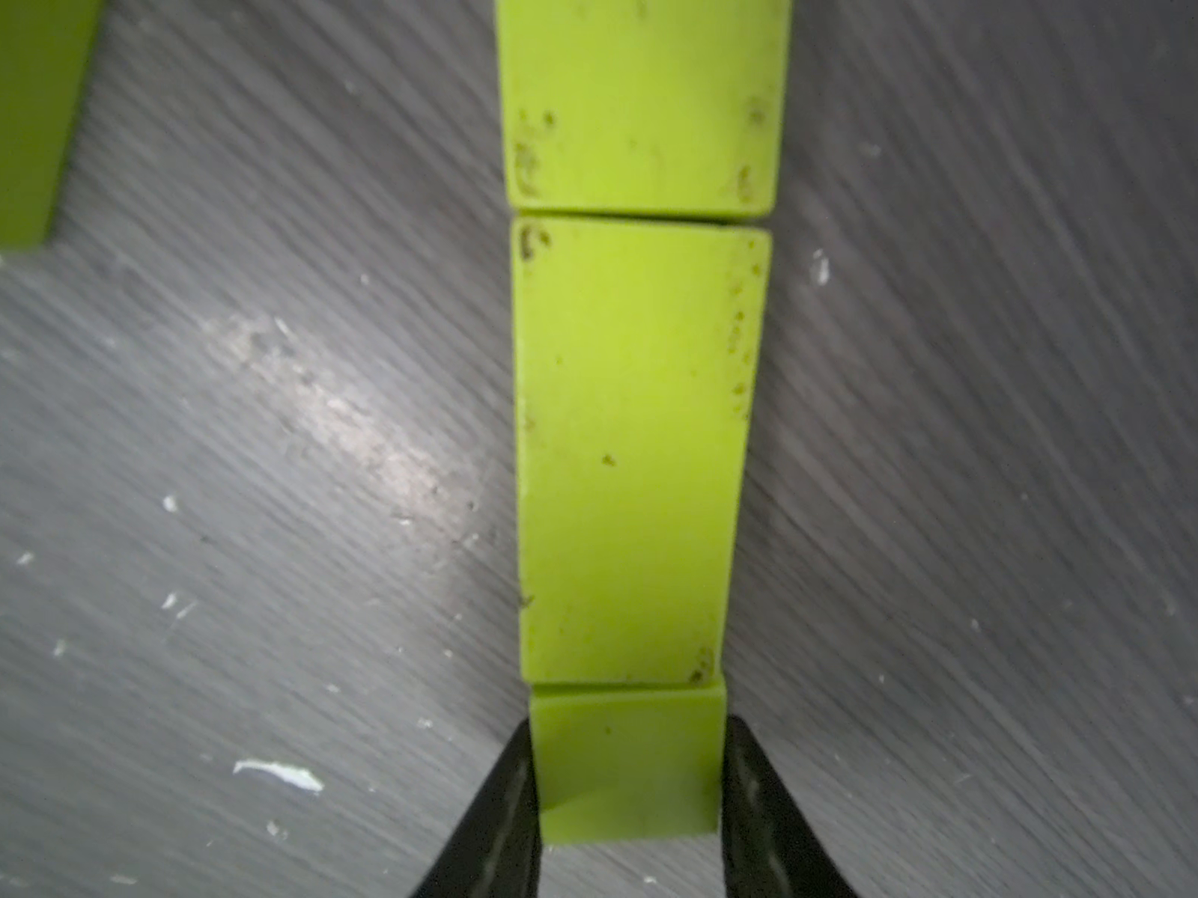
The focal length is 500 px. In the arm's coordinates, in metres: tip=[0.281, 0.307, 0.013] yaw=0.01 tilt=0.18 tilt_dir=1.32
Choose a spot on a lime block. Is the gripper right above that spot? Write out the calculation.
Lime block: at (625, 784)
Going straight down, the gripper lands at: (648, 738)
Offset right in the image ≈ -0.004 m
Offset up in the image ≈ 0.006 m, ignoring height (the point only appears below the landing spot because of the viewpoint)
Image right, in the arm's axes = (cos(yaw), sin(yaw)) = (cos(0.01), sin(0.01)) = (1.000, 0.010)
Image up, in the arm's axes = (-sin(yaw), cos(yaw)) = (-0.010, 1.000)
Move = offset right × image right + offset up × image up = -0.004 × (1.000, 0.010) + 0.006 × (-0.010, 1.000) = (-0.004, 0.006) m
Goal = tip + move = (0.281, 0.307) + (-0.004, 0.006) = (0.277, 0.313) m
Length of the move = √((-0.004)² + 0.006²) = 0.007 m
Lined up (within 0.02 m)? 0.007 < 0.02, so yes
